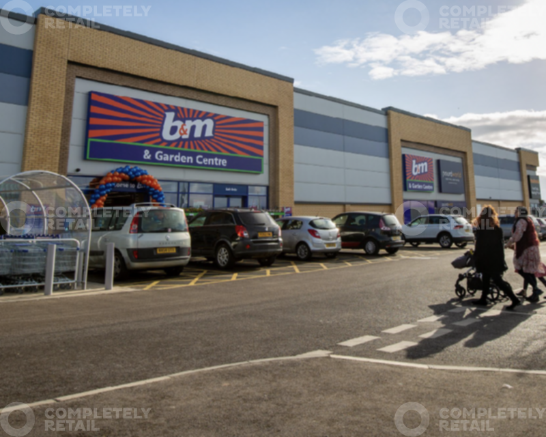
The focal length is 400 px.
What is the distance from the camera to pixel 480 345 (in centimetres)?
466

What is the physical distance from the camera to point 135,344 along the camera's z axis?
4.60m

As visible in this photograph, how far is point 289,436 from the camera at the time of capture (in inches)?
98.6

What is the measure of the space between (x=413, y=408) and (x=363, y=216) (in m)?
13.9

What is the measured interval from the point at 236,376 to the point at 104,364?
1.38 m

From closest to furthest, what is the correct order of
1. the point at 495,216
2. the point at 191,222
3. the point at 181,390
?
the point at 181,390 < the point at 495,216 < the point at 191,222

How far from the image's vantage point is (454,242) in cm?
2003

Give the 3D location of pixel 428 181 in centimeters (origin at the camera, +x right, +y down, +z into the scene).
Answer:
(1263, -301, 3259)

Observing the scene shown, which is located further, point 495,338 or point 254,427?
point 495,338

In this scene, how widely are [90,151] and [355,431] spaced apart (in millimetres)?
16501

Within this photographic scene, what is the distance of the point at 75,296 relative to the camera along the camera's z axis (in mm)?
8156

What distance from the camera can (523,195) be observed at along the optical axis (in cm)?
4609

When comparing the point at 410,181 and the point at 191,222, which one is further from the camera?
the point at 410,181

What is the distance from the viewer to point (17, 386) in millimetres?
3373

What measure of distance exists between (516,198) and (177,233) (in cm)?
4539

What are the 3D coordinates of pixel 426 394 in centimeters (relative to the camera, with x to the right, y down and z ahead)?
(120, 138, 316)

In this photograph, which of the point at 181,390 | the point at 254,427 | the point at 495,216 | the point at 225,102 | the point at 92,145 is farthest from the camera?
the point at 225,102

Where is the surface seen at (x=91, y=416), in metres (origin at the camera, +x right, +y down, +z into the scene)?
(-1.26, 1.37, 2.79)

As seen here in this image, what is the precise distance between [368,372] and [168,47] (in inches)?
739

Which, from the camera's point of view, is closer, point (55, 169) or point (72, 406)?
point (72, 406)

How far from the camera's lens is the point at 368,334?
5074 mm

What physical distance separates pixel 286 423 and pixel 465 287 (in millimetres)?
7180

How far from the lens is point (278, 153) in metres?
22.7
